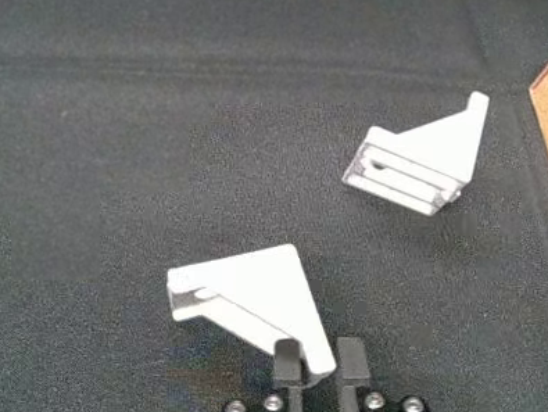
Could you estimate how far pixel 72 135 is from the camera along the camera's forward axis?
0.21 meters

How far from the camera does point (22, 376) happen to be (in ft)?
0.58

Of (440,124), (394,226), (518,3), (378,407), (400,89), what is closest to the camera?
(378,407)

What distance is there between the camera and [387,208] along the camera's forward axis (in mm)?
219

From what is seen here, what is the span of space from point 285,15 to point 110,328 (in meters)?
0.16

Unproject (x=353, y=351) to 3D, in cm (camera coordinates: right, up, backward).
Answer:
(2.1, -3.9, -15.1)

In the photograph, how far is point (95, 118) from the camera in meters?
0.22

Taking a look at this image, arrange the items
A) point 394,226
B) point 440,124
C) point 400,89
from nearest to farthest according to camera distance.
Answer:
point 440,124, point 394,226, point 400,89

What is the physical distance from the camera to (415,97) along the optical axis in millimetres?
244

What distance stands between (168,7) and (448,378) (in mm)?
194

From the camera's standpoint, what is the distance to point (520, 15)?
0.904 feet

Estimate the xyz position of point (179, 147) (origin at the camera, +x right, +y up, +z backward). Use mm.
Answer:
(-38, 23, -218)

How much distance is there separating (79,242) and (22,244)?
1.9 centimetres

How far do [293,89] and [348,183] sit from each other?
5.0 centimetres

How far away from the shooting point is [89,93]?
0.728 ft

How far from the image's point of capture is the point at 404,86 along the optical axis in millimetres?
246

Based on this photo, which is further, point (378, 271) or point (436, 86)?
point (436, 86)

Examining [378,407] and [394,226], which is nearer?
[378,407]

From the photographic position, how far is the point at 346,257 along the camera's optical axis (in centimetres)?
20.8

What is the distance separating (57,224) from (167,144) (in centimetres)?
5.1

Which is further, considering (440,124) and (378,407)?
(440,124)

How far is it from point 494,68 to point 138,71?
0.17 meters

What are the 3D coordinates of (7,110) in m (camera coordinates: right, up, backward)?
(-0.105, 0.038, -0.214)
